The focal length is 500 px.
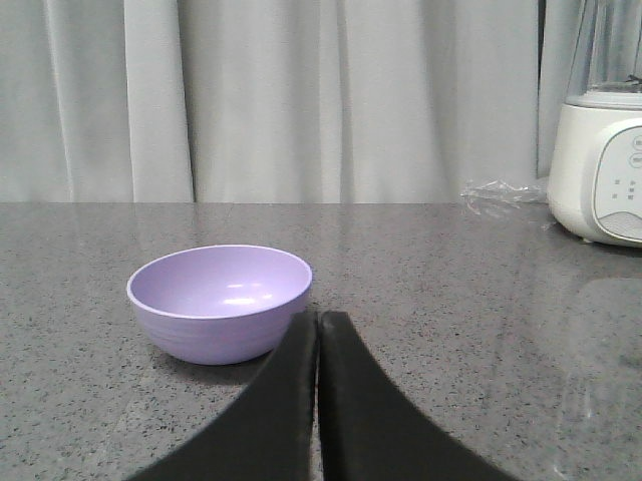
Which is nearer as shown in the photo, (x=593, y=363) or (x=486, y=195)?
(x=593, y=363)

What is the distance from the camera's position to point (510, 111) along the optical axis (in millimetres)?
793

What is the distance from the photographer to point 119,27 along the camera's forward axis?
2.430 ft

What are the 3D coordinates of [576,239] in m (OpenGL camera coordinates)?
(0.325, -0.019, -0.641)

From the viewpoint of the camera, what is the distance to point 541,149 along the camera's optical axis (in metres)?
0.806

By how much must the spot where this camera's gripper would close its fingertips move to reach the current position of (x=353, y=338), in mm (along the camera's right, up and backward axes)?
(7, 7, 19)

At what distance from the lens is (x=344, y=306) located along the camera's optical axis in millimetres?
456

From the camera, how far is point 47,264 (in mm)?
552

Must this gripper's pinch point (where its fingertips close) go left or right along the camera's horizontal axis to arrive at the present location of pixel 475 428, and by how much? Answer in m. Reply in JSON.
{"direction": "right", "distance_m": 0.094}

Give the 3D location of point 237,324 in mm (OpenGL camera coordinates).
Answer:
(-53, -63, -315)

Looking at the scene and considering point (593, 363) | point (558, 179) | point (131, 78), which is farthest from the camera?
point (131, 78)

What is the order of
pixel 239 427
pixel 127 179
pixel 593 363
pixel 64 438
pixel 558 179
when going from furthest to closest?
pixel 127 179
pixel 558 179
pixel 593 363
pixel 64 438
pixel 239 427

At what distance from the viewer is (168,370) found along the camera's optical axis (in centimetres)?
35.8

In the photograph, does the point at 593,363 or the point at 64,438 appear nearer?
the point at 64,438

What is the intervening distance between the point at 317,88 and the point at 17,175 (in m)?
0.490

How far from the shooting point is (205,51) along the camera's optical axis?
764 mm

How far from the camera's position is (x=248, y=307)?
0.416 m

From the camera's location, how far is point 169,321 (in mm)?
316

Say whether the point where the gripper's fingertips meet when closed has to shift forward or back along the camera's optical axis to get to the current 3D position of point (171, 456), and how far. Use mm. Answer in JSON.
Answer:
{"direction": "back", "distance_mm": 58}

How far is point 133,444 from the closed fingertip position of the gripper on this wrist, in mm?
221

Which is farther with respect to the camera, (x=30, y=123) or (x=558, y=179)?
(x=30, y=123)

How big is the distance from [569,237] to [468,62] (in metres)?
0.316

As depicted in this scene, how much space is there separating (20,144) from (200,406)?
25.43 inches

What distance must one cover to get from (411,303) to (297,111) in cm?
41.8

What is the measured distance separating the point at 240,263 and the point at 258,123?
40.8cm

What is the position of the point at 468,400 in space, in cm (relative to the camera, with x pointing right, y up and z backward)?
(9.7, -11.6, -33.0)

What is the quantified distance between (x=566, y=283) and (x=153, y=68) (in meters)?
0.616
